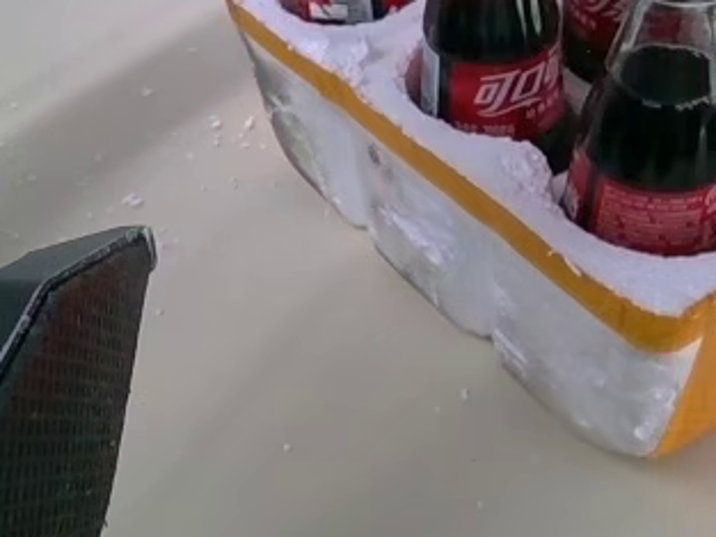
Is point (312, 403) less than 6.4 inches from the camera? nope
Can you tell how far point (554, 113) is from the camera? I'd say 32.0 centimetres.
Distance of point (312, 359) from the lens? The depth is 36.6 centimetres.
